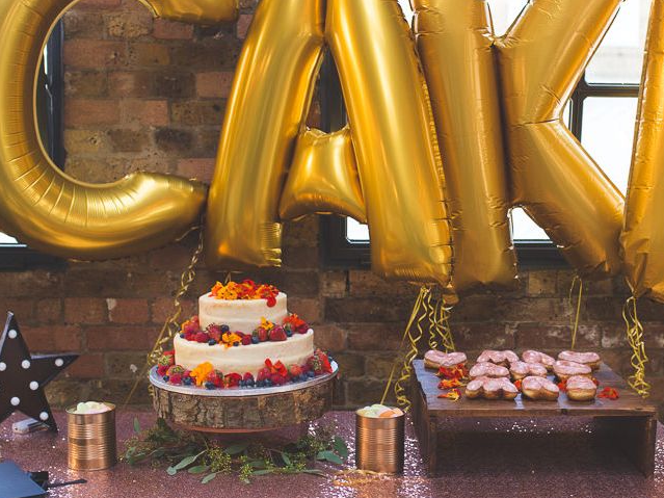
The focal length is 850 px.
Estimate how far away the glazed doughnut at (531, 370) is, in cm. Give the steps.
Edges: (510, 373), (546, 369)
Real size ≈ 6.9 cm
Apparent size = sqrt((546 - 510)^2 + (373 - 369)^2) = 36 px
Distance from the camera = focal length * real size / apparent size = 850 * 6.9 / 36 = 162.9 cm
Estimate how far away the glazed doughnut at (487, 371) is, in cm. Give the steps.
Edges: (469, 370), (508, 370)
Real size ≈ 7.4 cm
Apparent size = 508 - 469 = 39 px
Distance from the camera = focal length * real size / apparent size = 850 * 7.4 / 39 = 161.3 cm
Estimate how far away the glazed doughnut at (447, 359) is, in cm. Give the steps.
Edges: (423, 359), (467, 359)
Real size ≈ 8.7 cm
Apparent size = 467 - 423 = 44 px
Distance from the camera = focal length * real size / apparent size = 850 * 8.7 / 44 = 168.1 cm
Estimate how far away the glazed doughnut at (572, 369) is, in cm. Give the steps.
Edges: (552, 370), (591, 370)
Real size ≈ 7.4 cm
Apparent size = 591 - 552 = 39 px
Distance from the camera = focal length * real size / apparent size = 850 * 7.4 / 39 = 161.3 cm
